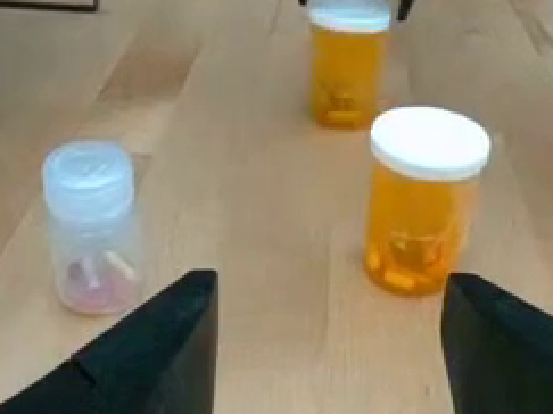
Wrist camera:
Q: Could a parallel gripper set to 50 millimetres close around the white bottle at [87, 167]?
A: Yes.
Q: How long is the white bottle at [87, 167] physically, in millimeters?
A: About 68 millimetres.
